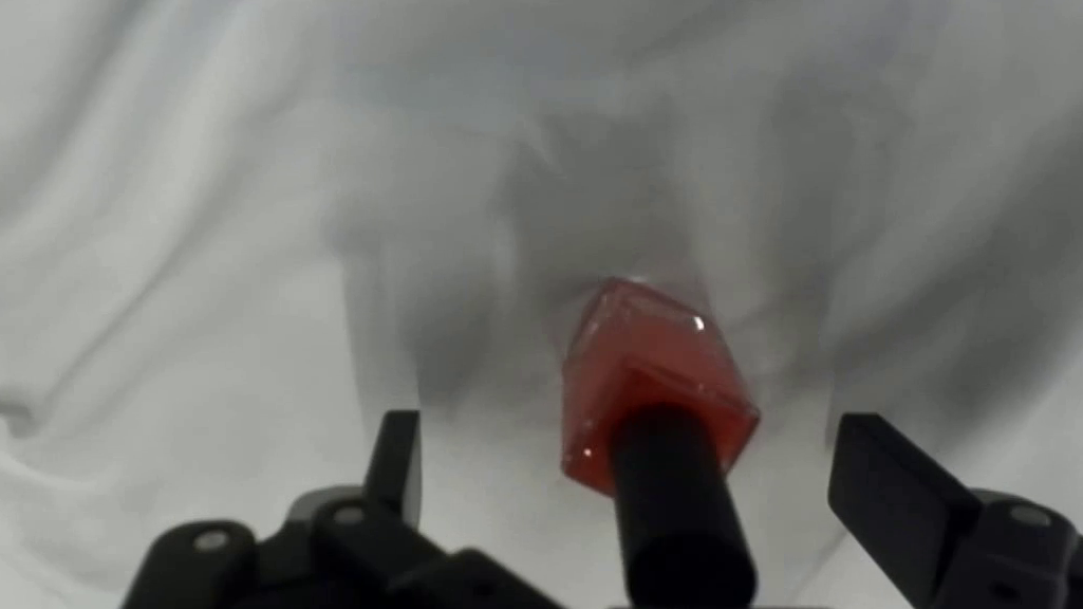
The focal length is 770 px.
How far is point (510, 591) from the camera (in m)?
0.09
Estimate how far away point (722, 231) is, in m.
0.16
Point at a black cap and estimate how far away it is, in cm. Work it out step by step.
Location: (682, 504)
Edge pixels: (617, 519), (732, 504)
Apparent size = sqrt((732 - 617)^2 + (519 - 504)^2) = 116 px
True size ≈ 1.6 cm
Distance from the camera = focal length * true size / apparent size = 770 * 1.6 / 116 = 10.6 cm
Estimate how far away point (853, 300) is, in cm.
16.4
